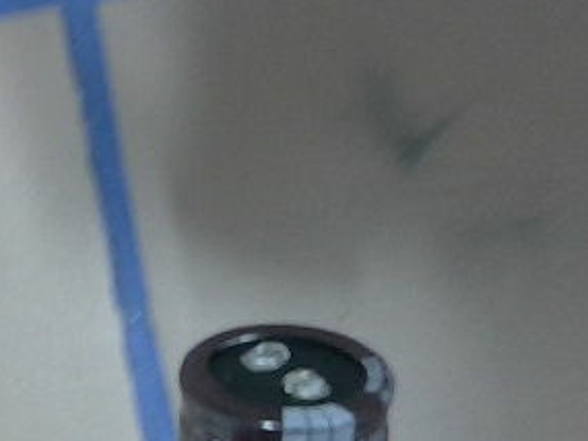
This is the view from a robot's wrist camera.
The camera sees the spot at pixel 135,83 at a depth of 23.8 cm.
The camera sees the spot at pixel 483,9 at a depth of 23.8 cm.
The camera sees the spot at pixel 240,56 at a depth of 23.8 cm.
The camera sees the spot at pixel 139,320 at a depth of 25.3 cm.
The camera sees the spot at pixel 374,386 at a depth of 14.0 cm.
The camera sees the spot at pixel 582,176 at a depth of 24.9 cm.
